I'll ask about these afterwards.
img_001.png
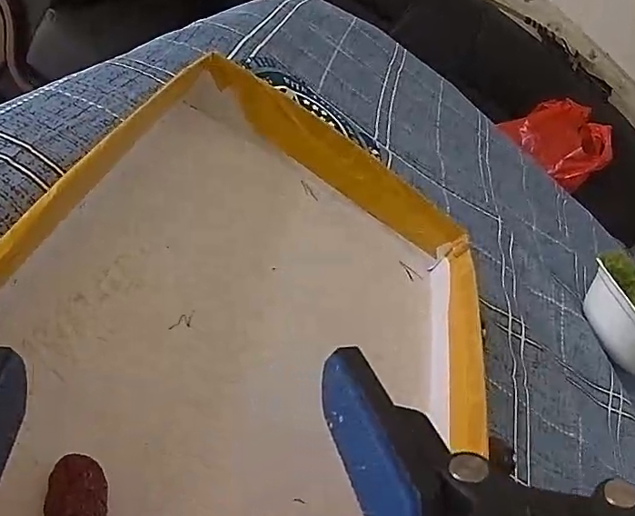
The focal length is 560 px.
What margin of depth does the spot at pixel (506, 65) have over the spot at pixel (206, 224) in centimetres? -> 123.1
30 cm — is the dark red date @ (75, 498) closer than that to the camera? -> Yes.
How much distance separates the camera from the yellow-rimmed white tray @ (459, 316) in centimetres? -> 35.5
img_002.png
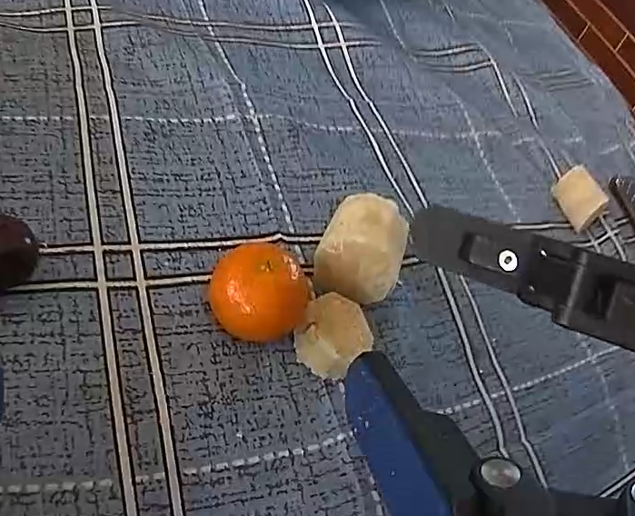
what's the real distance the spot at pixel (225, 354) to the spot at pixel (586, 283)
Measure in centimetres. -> 12.4
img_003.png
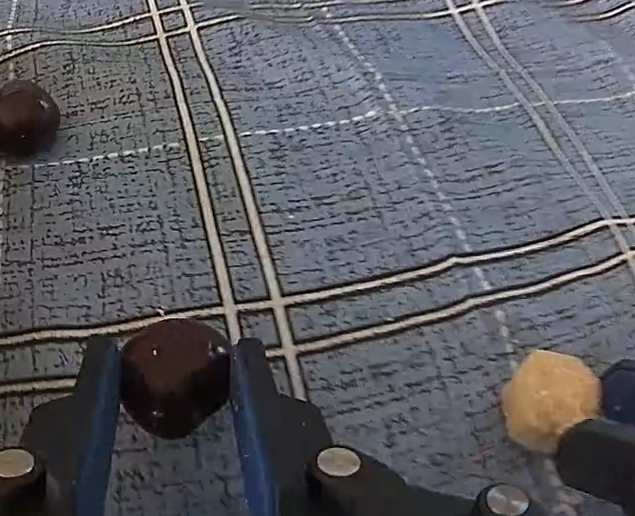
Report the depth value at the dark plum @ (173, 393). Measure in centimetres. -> 11.8
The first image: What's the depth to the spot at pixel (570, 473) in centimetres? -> 37.2
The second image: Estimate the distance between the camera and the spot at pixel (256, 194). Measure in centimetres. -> 24.3
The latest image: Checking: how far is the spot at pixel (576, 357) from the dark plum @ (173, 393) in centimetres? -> 13.2
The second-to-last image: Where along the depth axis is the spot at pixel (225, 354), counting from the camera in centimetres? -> 19.6
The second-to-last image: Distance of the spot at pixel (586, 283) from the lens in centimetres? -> 12.4
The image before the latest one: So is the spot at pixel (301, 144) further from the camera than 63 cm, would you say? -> No.
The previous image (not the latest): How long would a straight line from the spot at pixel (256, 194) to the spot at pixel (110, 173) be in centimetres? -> 6.4
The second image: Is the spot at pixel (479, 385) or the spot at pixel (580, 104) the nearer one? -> spot at pixel (479, 385)
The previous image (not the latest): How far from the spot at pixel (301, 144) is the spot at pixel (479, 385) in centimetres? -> 14.1
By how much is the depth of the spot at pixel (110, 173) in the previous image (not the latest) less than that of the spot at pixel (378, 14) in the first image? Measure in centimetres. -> 126.5
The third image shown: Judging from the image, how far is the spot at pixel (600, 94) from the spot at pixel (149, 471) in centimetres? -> 26.9
